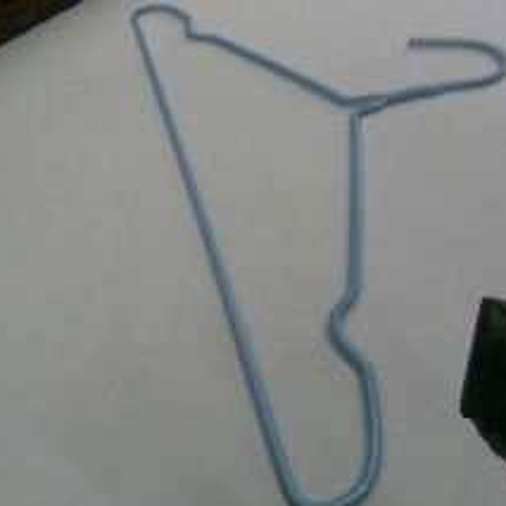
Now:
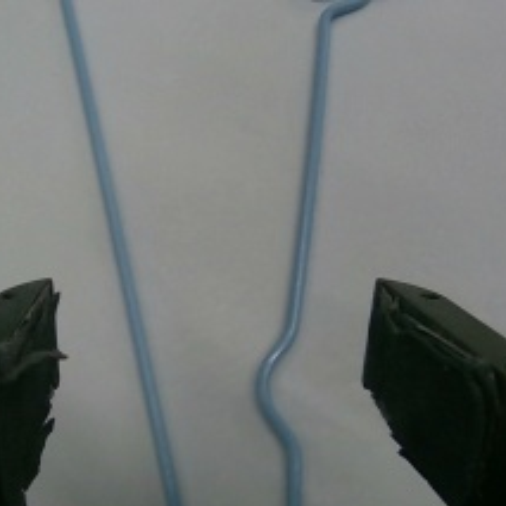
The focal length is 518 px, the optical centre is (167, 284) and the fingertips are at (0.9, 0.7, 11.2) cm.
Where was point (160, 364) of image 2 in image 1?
[246, 317]
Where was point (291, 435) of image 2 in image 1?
[364, 362]
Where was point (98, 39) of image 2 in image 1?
[189, 129]
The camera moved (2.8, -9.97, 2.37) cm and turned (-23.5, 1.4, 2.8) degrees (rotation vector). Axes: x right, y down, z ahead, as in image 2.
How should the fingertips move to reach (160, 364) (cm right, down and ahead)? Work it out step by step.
Same point in image 1: (246, 317)
Lens distortion: small
Corrected for the turn = (246, 317) rotated by (23.5, -1.4, -2.8) degrees = (234, 93)
Parallax in y = 93 - 364 = -271 px
Pixels from centre = 93 - 284 = -191 px
Depth = (focal length × move down - pixels from centre × move ahead) / parallax = (518 × (-9.97) - (-191) × 2.37) / (-271) = (-5164.46 - (-452.67)) / (-271) = -4711.79 / (-271) = 17.4 cm
Right of the camera = (x - centre x) × depth / focal length = (160 - 167) × 17.4 / 518 = -0.2 cm
Down from the camera = (y - centre y) × depth / focal length = (364 - 284) × 17.4 / 518 = 2.7 cm
Offset = (right, down, depth) - fingertips = (-0.2, 2.7, 17.4) - (0.9, 0.7, 11.2) = (-1.1, 2.0, 6.2) cm
Between the fingers? no
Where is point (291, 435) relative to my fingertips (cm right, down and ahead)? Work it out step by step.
Same point in image 1: (364, 362)
Lens distortion: small
Corrected for the turn = (364, 362) rotated by (23.5, -1.4, -2.8) degrees = (353, 136)
Parallax in y = 136 - 435 = -299 px
Pixels from centre = 136 - 284 = -148 px
Depth = (focal length × move down - pixels from centre × move ahead) / parallax = (518 × (-9.97) - (-148) × 2.37) / (-299) = (-5164.46 - (-350.76)) / (-299) = -4813.7 / (-299) = 16.1 cm
Right of the camera = (x - centre x) × depth / focal length = (291 - 167) × 16.1 / 518 = 3.9 cm
Down from the camera = (y - centre y) × depth / focal length = (435 - 284) × 16.1 / 518 = 4.7 cm
Offset = (right, down, depth) - fingertips = (3.9, 4.7, 16.1) - (0.9, 0.7, 11.2) = (3.0, 4.0, 4.9) cm
Between the fingers? no
